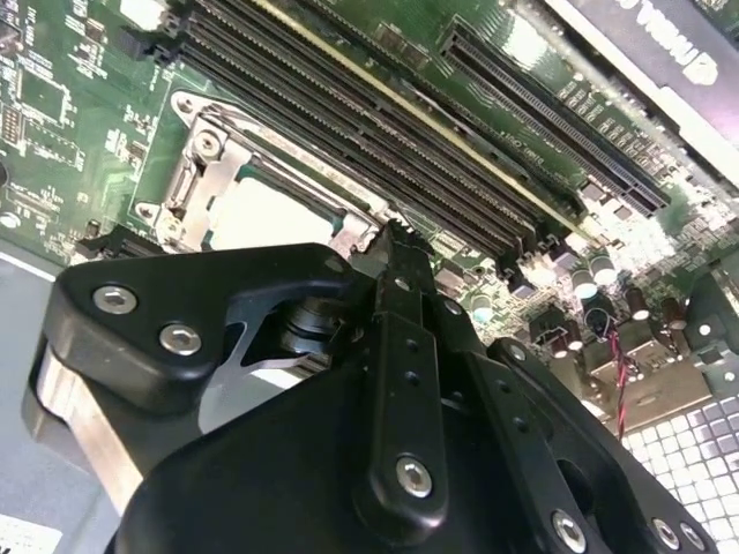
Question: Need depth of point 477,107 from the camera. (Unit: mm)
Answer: Roughly 143 millimeters from the viewpoint.

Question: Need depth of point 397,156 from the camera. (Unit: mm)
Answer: Roughly 154 millimeters from the viewpoint.

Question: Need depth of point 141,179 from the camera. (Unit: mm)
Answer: Roughly 179 millimeters from the viewpoint.

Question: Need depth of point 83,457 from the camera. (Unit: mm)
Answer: Roughly 76 millimeters from the viewpoint.

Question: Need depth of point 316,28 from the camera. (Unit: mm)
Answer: Roughly 112 millimeters from the viewpoint.

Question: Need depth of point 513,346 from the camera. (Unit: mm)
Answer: Roughly 119 millimeters from the viewpoint.

